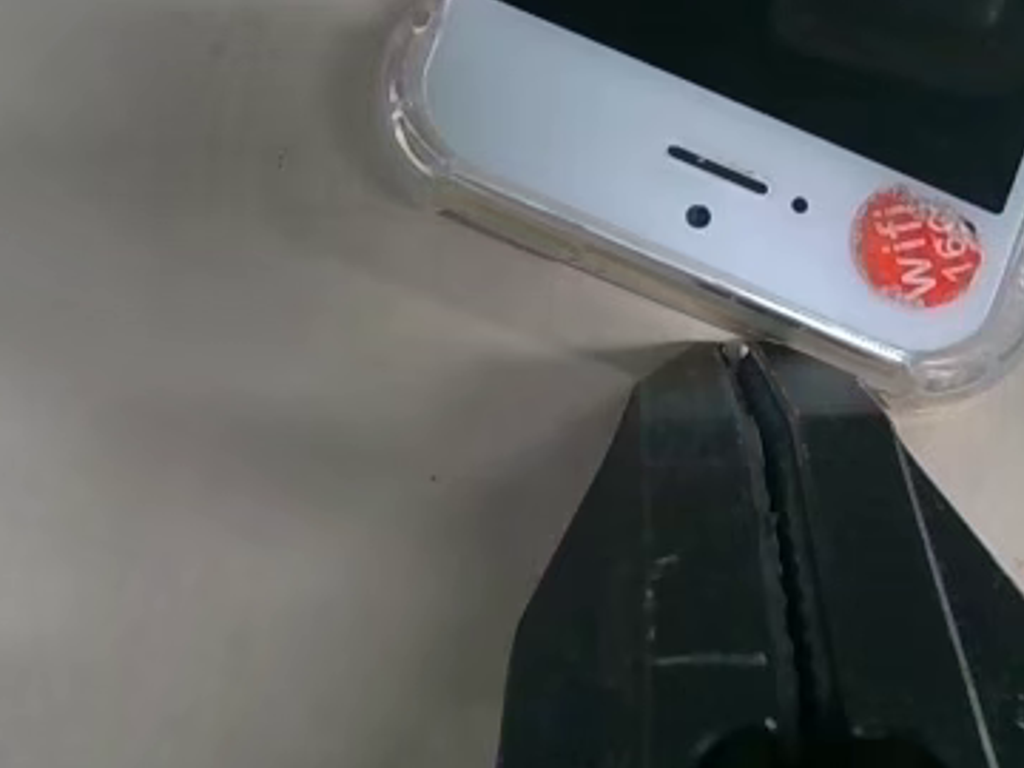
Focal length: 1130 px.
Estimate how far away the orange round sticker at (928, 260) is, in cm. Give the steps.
Actual span: about 1.2 cm
Edge pixels: (854, 225), (975, 282)
Span in the image = sqrt((975 - 854)^2 + (282 - 225)^2) = 134 px
Distance from the camera = focal length * actual span / span in the image = 1130 * 1.2 / 134 = 10.1 cm
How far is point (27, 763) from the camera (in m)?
0.090
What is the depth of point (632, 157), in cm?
10.0
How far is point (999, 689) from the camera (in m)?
0.060
